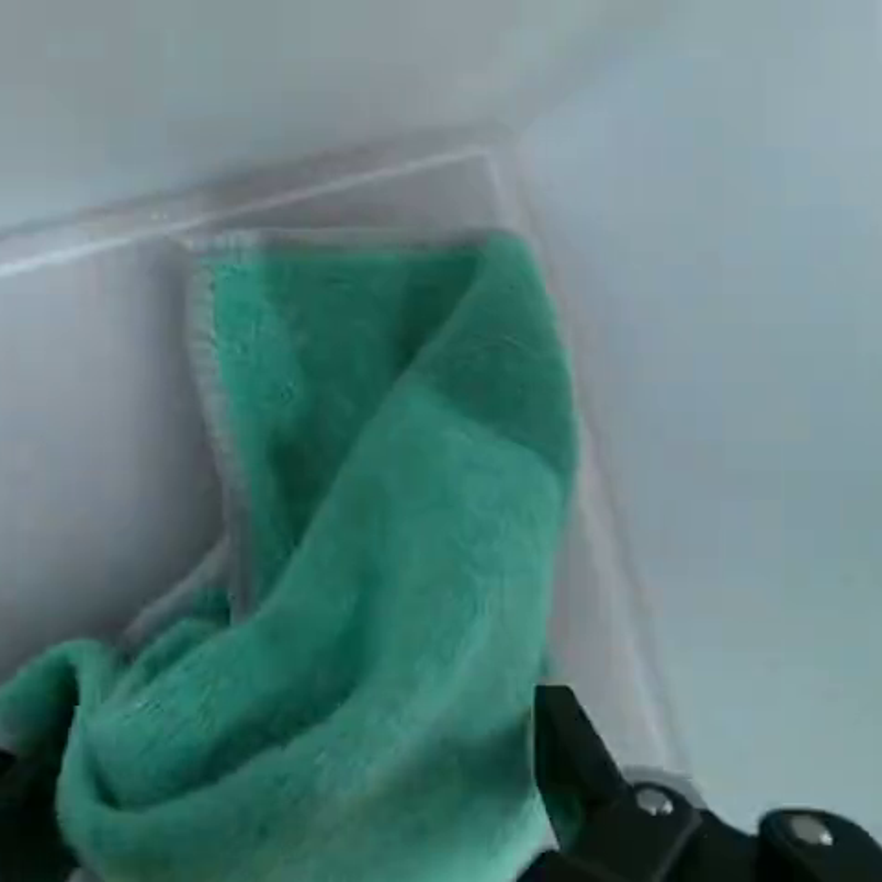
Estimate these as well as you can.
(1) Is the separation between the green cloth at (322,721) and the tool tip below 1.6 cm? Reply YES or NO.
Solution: NO
